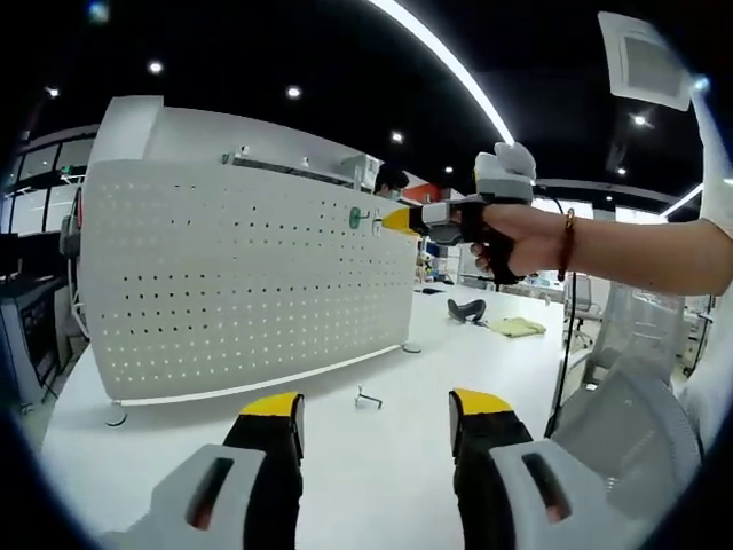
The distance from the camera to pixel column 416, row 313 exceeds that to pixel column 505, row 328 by 20.2 centimetres.
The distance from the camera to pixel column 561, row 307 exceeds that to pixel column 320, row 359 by 84.5 centimetres.
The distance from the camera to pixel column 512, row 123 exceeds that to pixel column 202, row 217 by 215.8 centimetres.
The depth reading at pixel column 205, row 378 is 30.4 centimetres.
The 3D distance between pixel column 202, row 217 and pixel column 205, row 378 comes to 25.4 centimetres.
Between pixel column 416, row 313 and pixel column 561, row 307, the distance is 117.6 centimetres.
